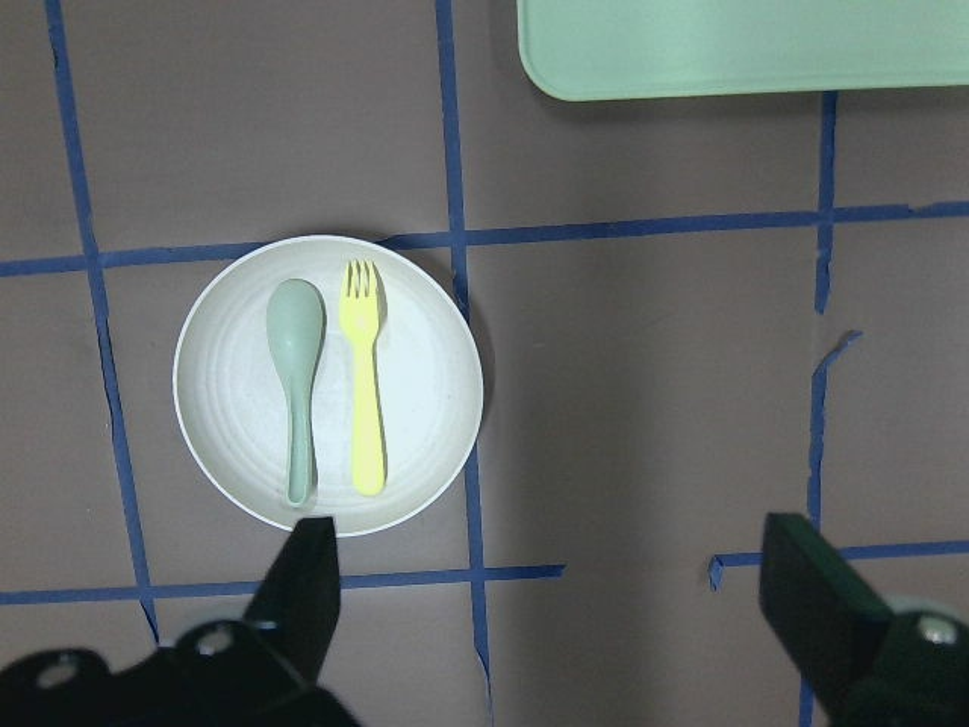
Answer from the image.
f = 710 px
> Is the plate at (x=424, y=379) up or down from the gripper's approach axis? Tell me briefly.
It's down in the gripper's frame.
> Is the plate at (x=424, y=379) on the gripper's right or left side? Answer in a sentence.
In this image, the plate sits on the gripper's left.
